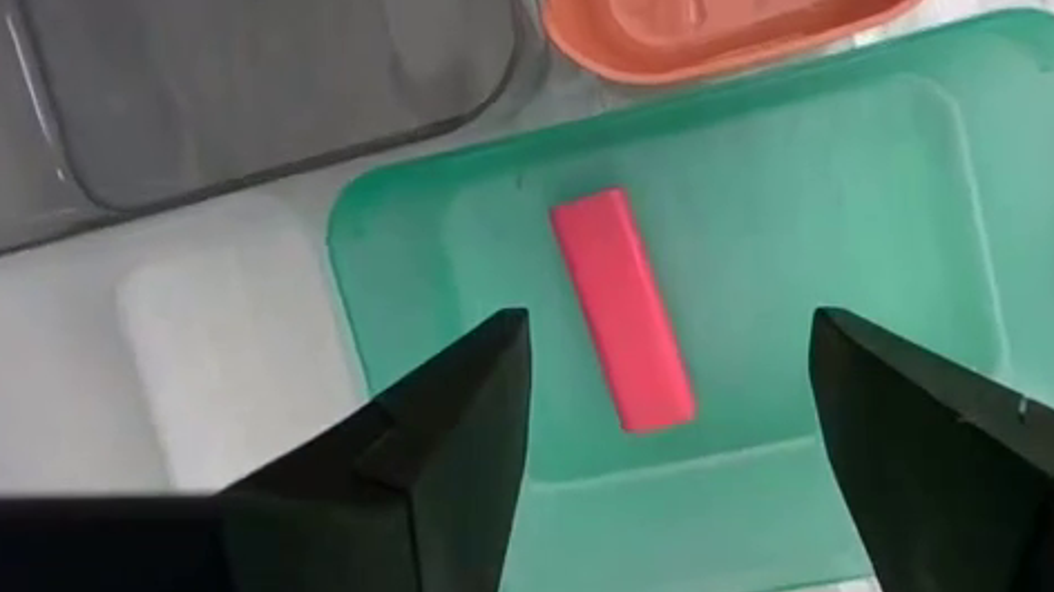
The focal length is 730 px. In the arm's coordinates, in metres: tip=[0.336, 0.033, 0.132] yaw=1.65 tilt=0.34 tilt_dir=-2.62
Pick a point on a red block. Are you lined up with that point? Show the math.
Red block: pixel (619, 309)
Where the gripper would land: (692, 254)
Gap right in the image ≈ -0.022 m
Gap up in the image ≈ -0.016 m
Image right, in the arm's axes = (cos(yaw), sin(yaw)) = (cos(1.65), sin(1.65)) = (-0.079, 0.997)
Image up, in the arm's axes = (-sin(yaw), cos(yaw)) = (-0.997, -0.079)
Move = gap right * image right + gap up * image up = -0.022 * (-0.079, 0.997) + (-0.016) * (-0.997, -0.079) = (0.018, -0.021) m
New position = tip + move = (0.336, 0.033) + (0.018, -0.021) = (0.354, 0.012) m
Distance to move = sqrt(0.018^2 + (-0.021)^2) = 0.028 m
Lined up (within 0.02 m)? 0.028 >= 0.02, so no
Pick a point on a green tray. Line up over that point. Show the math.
Green tray: pixel (959, 220)
Where the gripper would land: (692, 254)
Gap right in the image ≈ 0.086 m
Gap up in the image ≈ 0.012 m
Image right, in the arm's axes = (cos(yaw), sin(yaw)) = (cos(1.65), sin(1.65)) = (-0.079, 0.997)
Image up, in the arm's axes = (-sin(yaw), cos(yaw)) = (-0.997, -0.079)
Move = gap right * image right + gap up * image up = 0.086 * (-0.079, 0.997) + 0.012 * (-0.997, -0.079) = (-0.019, 0.085) m
New position = tip + move = (0.336, 0.033) + (-0.019, 0.085) = (0.317, 0.118) m
Distance to move = sqrt((-0.019)^2 + 0.085^2) = 0.087 m
Lined up already (within 0.02 m)? 0.087 >= 0.02, so no
